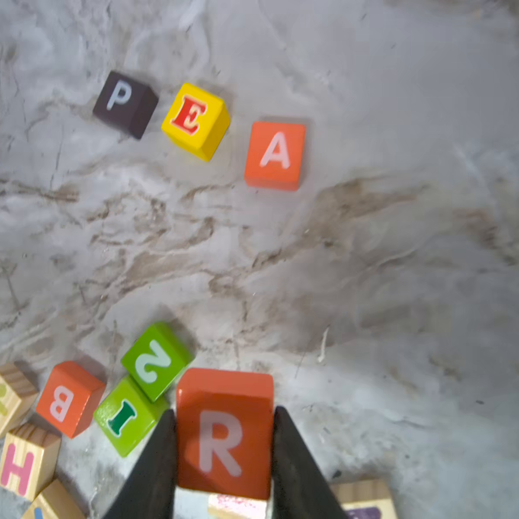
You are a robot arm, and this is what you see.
Edge to edge, how wide is the block at <223, 401>, in cm? Roughly is fine. Answer in a sentence. -> In reality, the block at <223, 401> is 3 centimetres wide.
